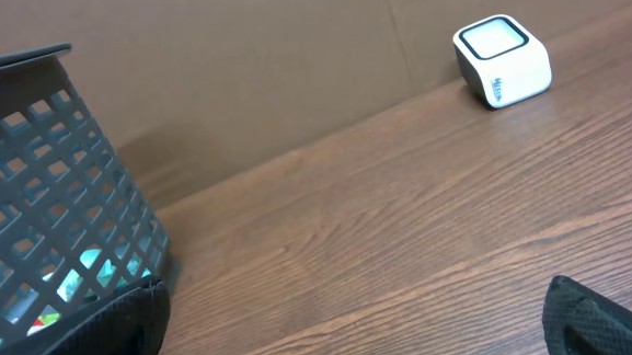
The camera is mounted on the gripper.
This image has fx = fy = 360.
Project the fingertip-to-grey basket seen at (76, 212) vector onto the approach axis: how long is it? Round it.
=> Approx. 0.17 m.
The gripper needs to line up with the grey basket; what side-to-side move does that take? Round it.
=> 0.23 m to the left.
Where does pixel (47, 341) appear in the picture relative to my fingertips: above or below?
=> Below.
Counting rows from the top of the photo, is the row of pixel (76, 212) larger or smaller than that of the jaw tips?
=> Smaller.
